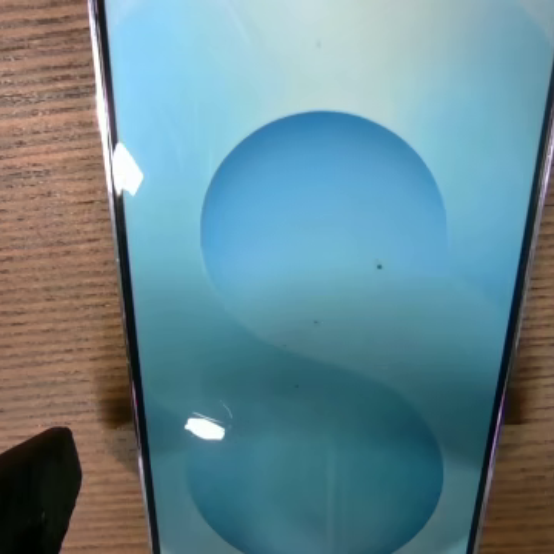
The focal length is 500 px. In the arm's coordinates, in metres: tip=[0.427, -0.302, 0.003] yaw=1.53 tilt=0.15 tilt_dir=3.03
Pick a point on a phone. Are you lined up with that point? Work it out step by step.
Phone: pixel (328, 128)
Spot straight below the gripper: (319, 442)
Error right in the picture ≈ 0.002 m
Error up in the picture ≈ 0.060 m
Picture right, in the arm's axes = (cos(yaw), sin(yaw)) = (cos(1.53), sin(1.53)) = (0.041, 0.999)
Picture up, in the arm's axes = (-sin(yaw), cos(yaw)) = (-0.999, 0.041)
Move = error right · picture right + error up · picture up = 0.002 · (0.041, 0.999) + 0.060 · (-0.999, 0.041) = (-0.060, 0.004) m
New position = tip + move = (0.427, -0.302) + (-0.060, 0.004) = (0.367, -0.298) m
Distance to move = √((-0.060)² + 0.004²) = 0.060 m
Lined up (within 0.02 m)? 0.060 ≥ 0.02, so no
